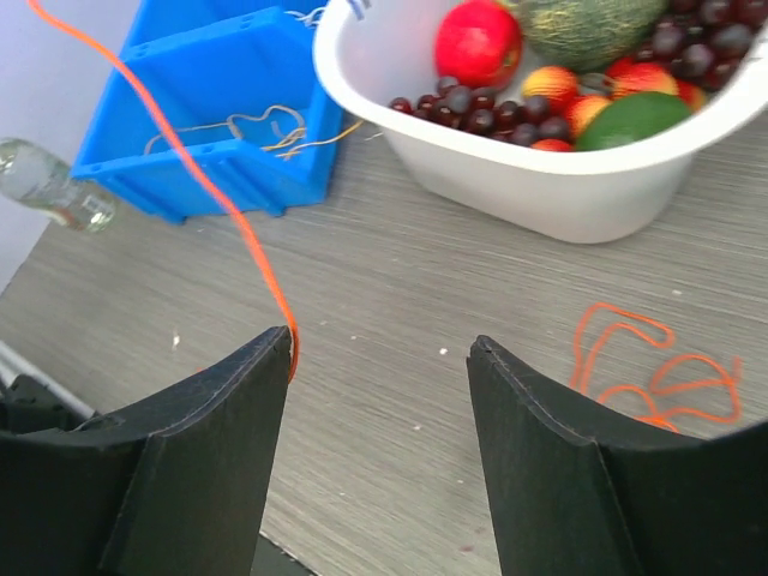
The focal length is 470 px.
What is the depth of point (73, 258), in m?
0.58
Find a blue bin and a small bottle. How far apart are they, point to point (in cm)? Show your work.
Blue bin: at (214, 71), depth ≈ 49.1 cm
Small bottle: at (36, 180), depth ≈ 49.9 cm
Offset across the image ≈ 22.5 cm
Depth offset = 49.9 - 49.1 = 0.8 cm
Straight-line distance = √(offset across the image² + depth offset²) = √(22.5² + 0.8²) = 22.5 cm
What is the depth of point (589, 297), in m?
0.35
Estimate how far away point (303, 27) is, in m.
0.45
